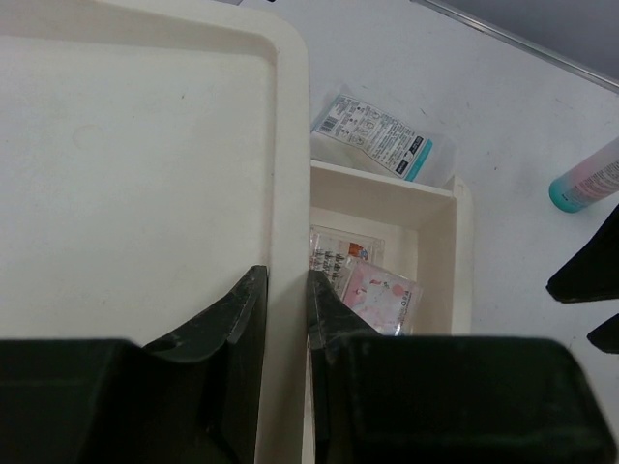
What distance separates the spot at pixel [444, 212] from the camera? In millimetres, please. about 307 millimetres
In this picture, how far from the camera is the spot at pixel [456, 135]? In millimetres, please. about 460 millimetres
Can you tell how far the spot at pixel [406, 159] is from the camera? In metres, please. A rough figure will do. about 0.40 metres
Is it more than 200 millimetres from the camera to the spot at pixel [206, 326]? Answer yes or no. no
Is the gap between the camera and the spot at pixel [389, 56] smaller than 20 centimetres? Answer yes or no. no
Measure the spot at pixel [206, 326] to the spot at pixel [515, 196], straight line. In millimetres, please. about 446 millimetres
